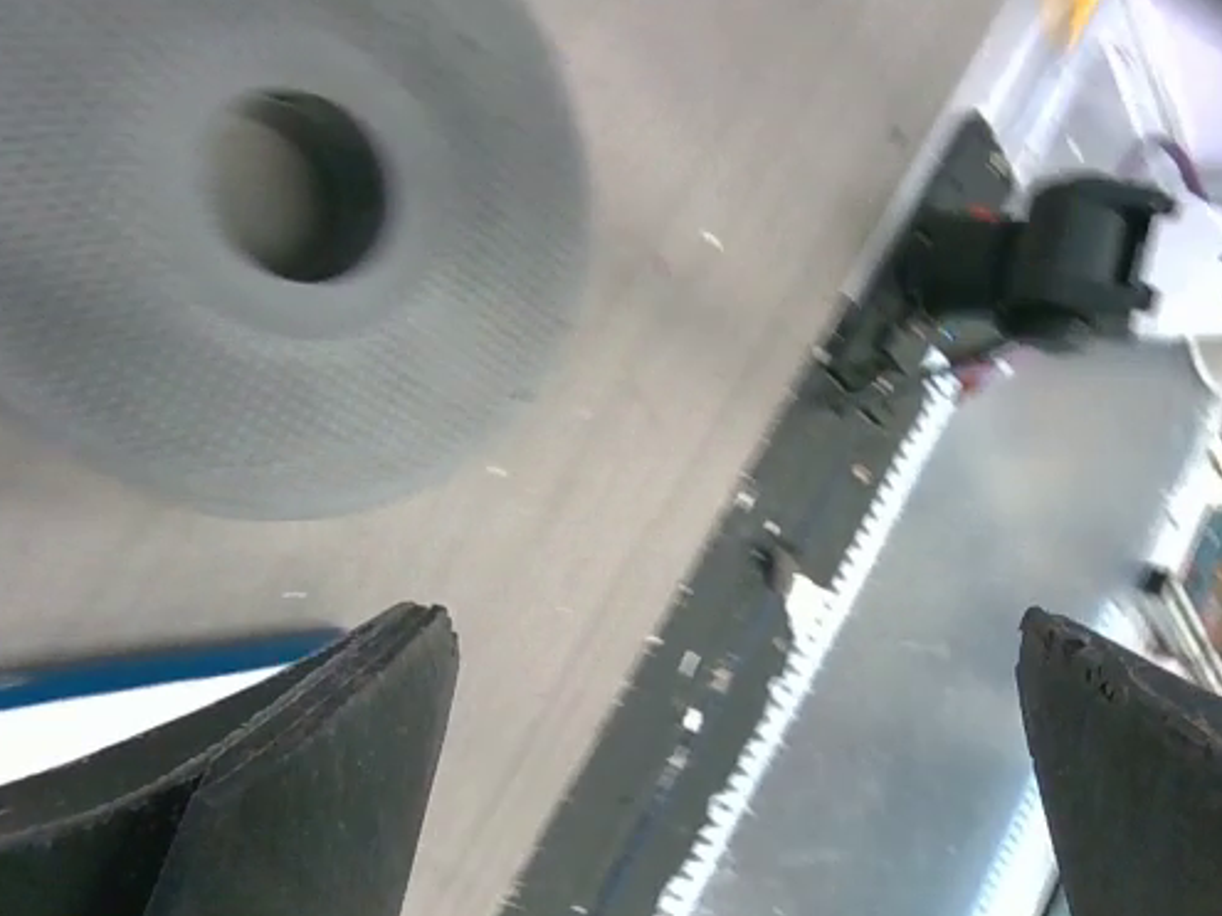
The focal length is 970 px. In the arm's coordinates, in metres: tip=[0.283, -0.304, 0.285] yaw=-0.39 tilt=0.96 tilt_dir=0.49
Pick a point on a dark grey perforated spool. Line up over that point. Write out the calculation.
Dark grey perforated spool: pixel (240, 388)
Where the gripper would land: (289, 471)
Offset right in the image ≈ -0.012 m
Offset up in the image ≈ 0.026 m
Image right, in the arm's axes = (cos(yaw), sin(yaw)) = (cos(-0.39), sin(-0.39)) = (0.925, -0.380)
Image up, in the arm's axes = (-sin(yaw), cos(yaw)) = (0.380, 0.925)
Move = offset right · image right + offset up · image up = -0.012 · (0.925, -0.380) + 0.026 · (0.380, 0.925) = (-0.001, 0.029) m
Goal = tip + move = (0.283, -0.304) + (-0.001, 0.029) = (0.282, -0.275) m
Length of the move = √((-0.001)² + 0.029²) = 0.029 m
Lined up before moving (within 0.02 m)? 0.029 ≥ 0.02, so no
